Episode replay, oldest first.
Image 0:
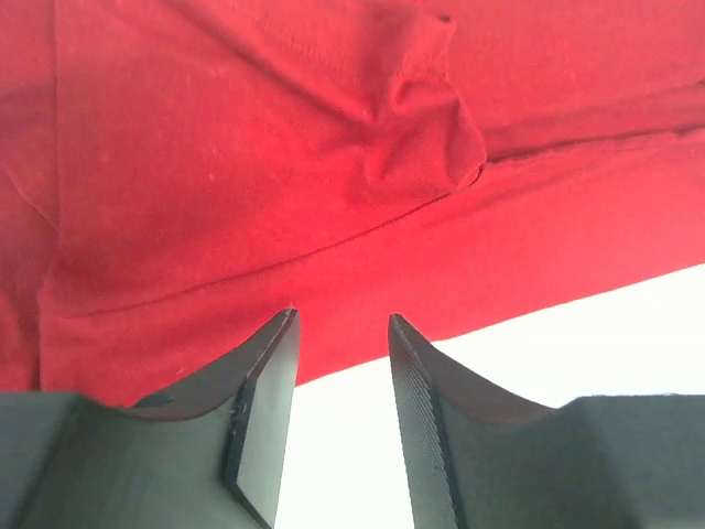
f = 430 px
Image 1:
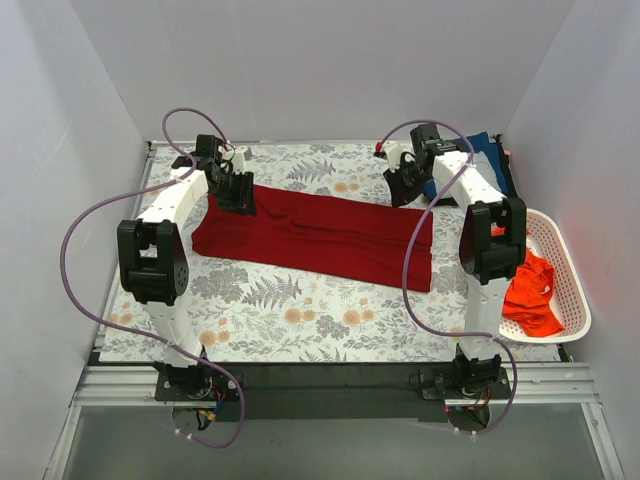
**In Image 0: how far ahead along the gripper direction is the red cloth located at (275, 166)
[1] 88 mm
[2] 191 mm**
[1]

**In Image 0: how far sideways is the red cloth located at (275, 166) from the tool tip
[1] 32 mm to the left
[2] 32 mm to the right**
[1]

